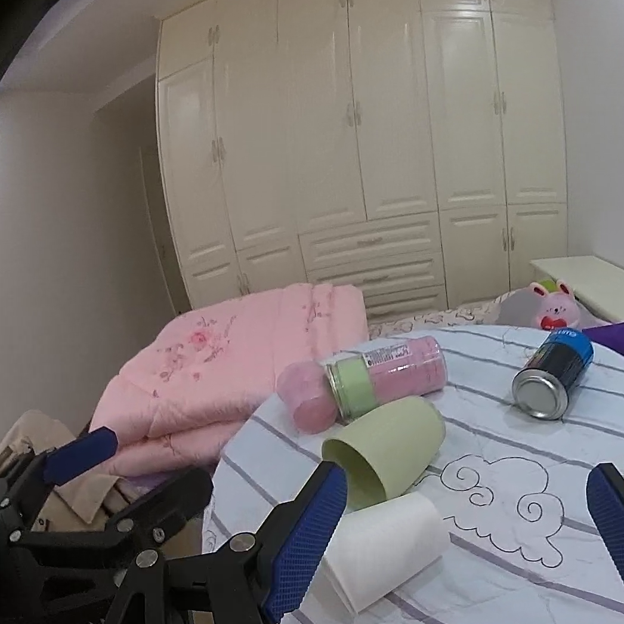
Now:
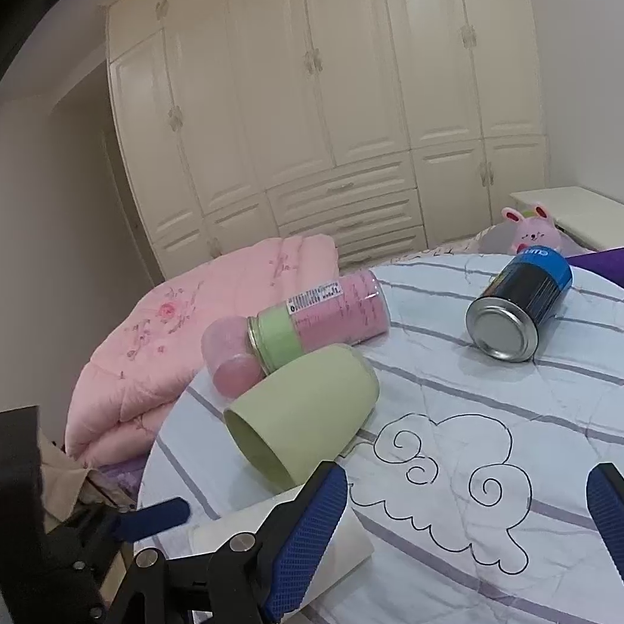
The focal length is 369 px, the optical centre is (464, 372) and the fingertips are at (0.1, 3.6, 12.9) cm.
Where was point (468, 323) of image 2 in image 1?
[513, 388]
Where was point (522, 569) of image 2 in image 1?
[559, 564]
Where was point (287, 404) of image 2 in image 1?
[384, 439]
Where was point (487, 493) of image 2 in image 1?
[531, 513]
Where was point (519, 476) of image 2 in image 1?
[555, 501]
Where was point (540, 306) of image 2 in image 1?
[570, 377]
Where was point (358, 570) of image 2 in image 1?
[433, 565]
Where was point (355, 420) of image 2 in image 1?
[427, 457]
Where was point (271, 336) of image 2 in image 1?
[350, 383]
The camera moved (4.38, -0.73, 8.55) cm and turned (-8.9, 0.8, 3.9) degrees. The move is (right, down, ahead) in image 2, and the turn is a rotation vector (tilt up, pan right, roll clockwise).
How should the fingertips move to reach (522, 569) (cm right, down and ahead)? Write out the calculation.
Same point in image 1: (559, 564)
Lens distortion: too large to triangulate
Depth by eye ≈ 17.7 cm
Right of the camera ≈ 3.2 cm
Down from the camera ≈ 10.6 cm
Offset = (right, down, depth) - fingertips = (3.2, 10.6, 17.7) - (0.1, 3.6, 12.9) = (3.1, 7.0, 4.8) cm
Would closing now pinch that exact spot? no
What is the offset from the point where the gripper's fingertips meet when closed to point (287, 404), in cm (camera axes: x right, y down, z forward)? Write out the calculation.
Same point in image 1: (384, 439)
Lens distortion: too large to triangulate
Depth by eye ≈ 21.0 cm
Right of the camera ≈ -11.0 cm
Down from the camera ≈ 2.0 cm
Offset = (right, down, depth) - fingertips = (-11.0, 2.0, 21.0) - (0.1, 3.6, 12.9) = (-11.1, -1.6, 8.1) cm
Would closing now pinch that exact spot? no
